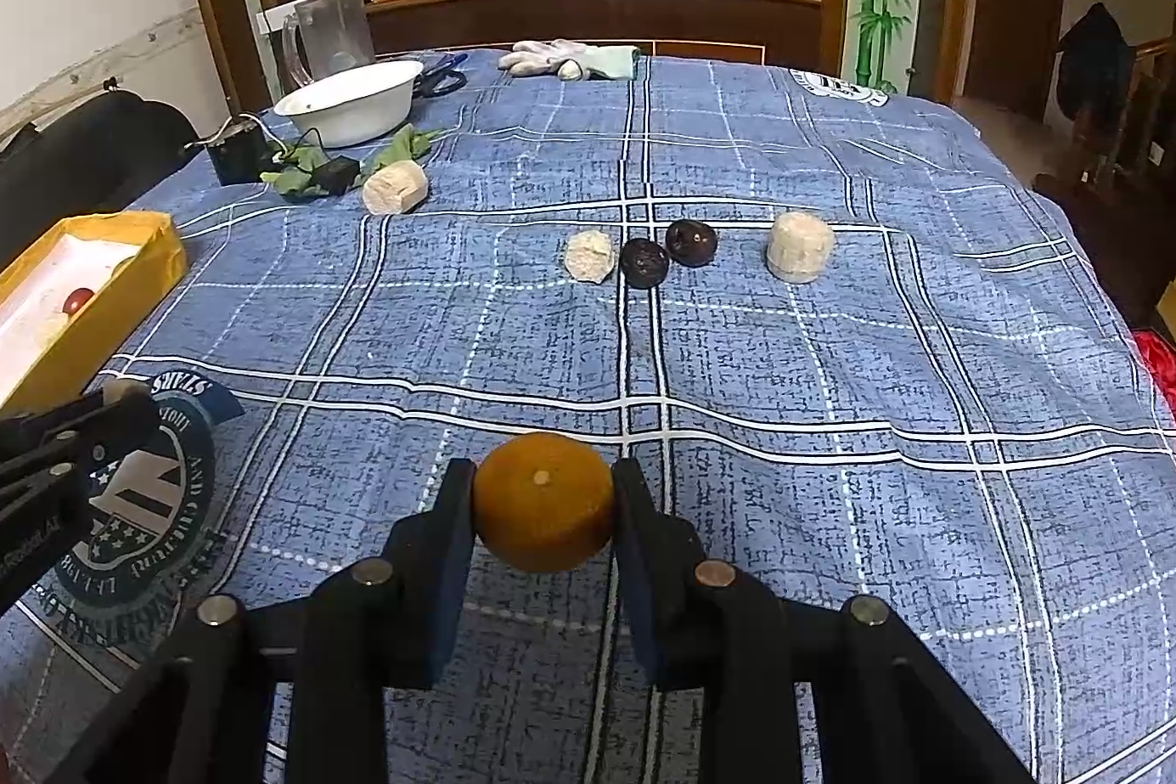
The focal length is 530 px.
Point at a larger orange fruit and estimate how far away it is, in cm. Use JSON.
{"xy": [543, 490], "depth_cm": 10.1}
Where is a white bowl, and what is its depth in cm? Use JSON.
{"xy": [359, 103], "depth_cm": 39.5}
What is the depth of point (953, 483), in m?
0.151
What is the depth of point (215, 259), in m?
0.323
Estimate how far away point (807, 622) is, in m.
0.066
